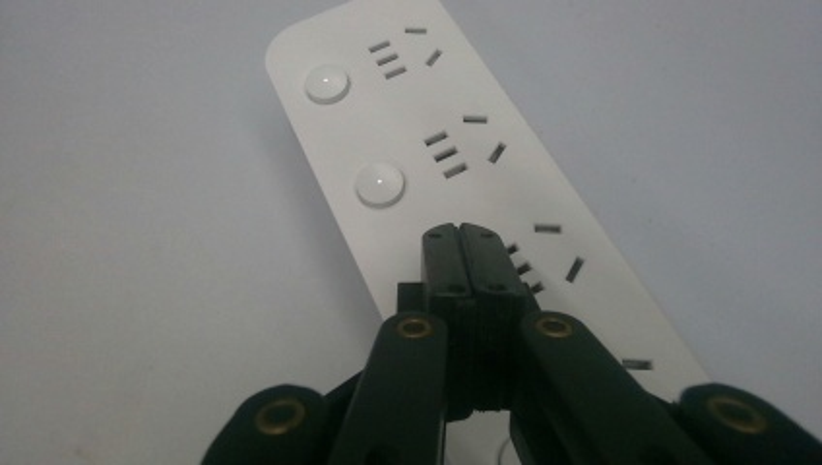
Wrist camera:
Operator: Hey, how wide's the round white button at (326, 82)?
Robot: 14 millimeters
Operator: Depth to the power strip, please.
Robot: 128 millimeters
